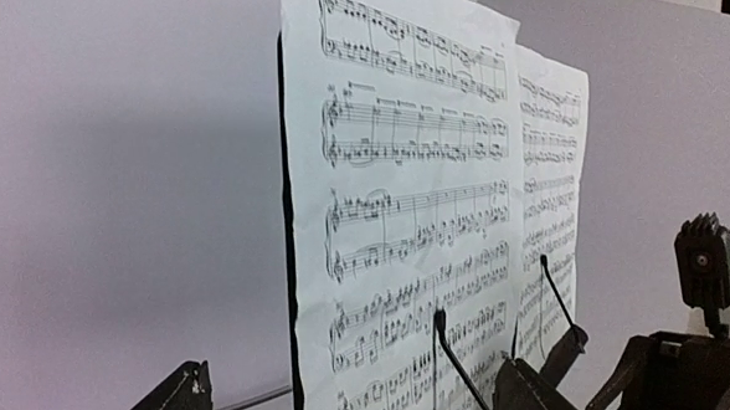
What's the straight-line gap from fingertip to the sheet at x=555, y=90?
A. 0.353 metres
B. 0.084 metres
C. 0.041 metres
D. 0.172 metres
A
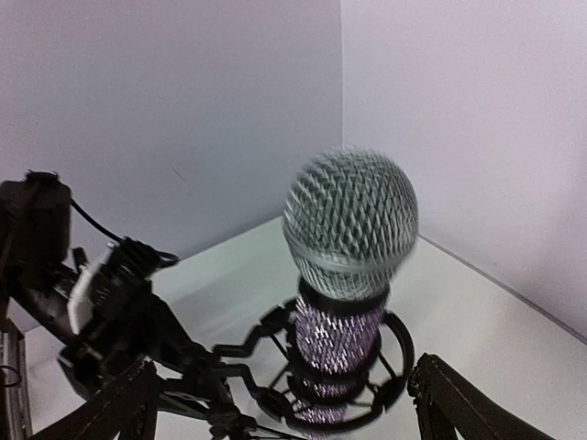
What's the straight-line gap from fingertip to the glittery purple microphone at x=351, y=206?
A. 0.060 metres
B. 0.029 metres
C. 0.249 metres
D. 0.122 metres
A
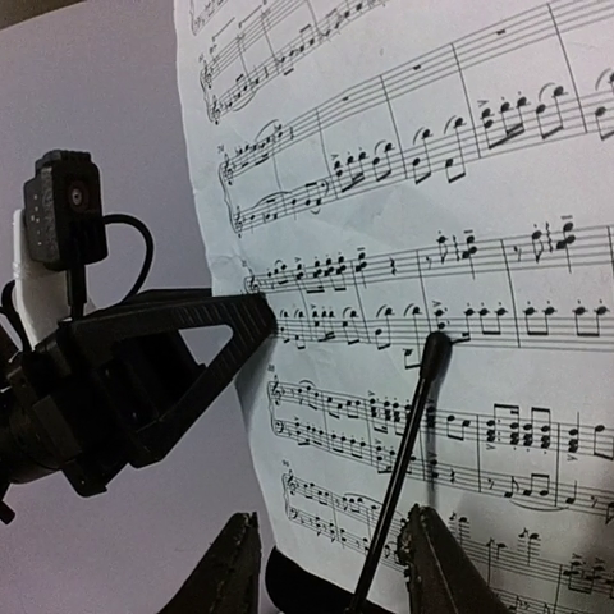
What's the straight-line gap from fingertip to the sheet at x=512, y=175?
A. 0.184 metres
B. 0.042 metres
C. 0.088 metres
C
